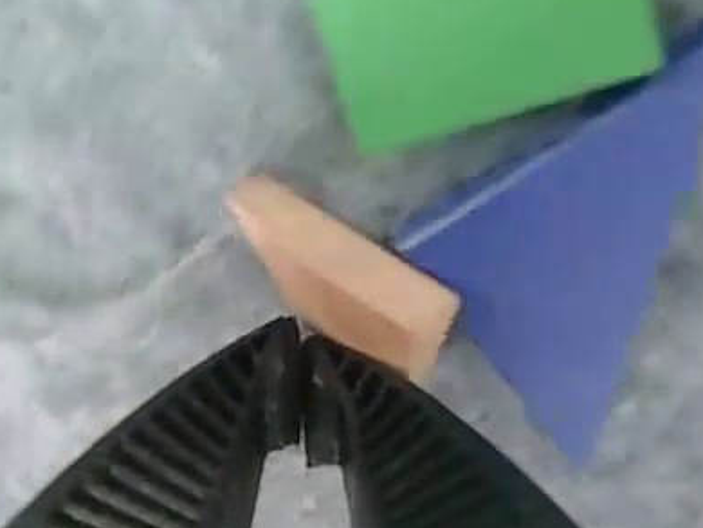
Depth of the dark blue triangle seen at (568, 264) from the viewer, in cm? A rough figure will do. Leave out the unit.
11
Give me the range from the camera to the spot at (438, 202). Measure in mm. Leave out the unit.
112
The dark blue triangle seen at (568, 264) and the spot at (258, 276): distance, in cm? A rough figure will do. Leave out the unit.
4
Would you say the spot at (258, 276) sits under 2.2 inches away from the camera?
nope
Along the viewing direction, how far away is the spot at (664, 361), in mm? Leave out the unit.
125
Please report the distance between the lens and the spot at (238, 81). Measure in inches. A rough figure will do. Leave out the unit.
4
